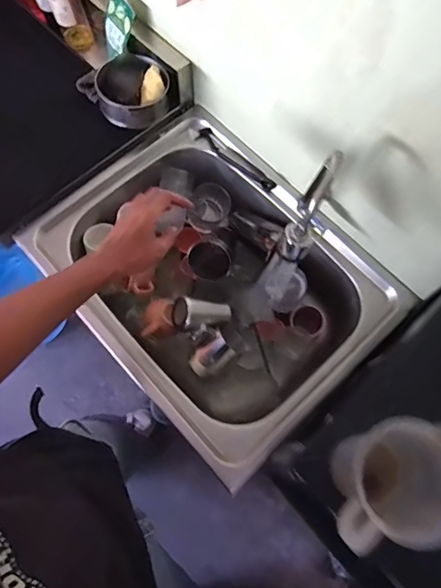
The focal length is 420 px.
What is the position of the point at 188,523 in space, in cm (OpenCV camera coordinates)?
(-10.0, 71.0, 130.6)

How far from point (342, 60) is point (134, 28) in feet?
1.62

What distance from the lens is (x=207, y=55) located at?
2.635ft

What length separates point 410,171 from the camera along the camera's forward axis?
1.968 feet

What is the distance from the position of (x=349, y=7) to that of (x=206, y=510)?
132.6 centimetres

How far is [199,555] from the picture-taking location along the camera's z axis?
1.31 meters

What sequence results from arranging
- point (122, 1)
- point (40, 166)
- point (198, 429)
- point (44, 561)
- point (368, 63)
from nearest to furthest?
point (44, 561)
point (368, 63)
point (198, 429)
point (122, 1)
point (40, 166)

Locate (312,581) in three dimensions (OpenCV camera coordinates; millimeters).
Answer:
(288, 896, 1318)

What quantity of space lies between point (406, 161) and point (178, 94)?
1.644 feet

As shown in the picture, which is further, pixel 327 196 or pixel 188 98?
pixel 188 98

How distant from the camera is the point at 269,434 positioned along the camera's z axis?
2.329 feet

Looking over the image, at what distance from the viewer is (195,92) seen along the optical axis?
34.89 inches

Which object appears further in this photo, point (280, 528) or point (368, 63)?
point (280, 528)

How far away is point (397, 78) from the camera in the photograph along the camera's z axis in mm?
517

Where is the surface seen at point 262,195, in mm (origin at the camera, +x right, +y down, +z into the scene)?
(88, -206, 887)

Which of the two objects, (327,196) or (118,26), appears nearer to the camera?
(327,196)

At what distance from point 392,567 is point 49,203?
49.62 inches

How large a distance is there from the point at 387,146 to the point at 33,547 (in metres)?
0.62

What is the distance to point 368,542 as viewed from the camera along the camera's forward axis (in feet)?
1.12

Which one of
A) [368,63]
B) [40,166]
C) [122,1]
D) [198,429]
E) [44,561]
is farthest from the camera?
[40,166]

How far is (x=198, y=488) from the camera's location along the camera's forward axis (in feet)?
4.32

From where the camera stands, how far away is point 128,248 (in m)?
0.55

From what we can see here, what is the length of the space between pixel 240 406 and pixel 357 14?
2.165 ft
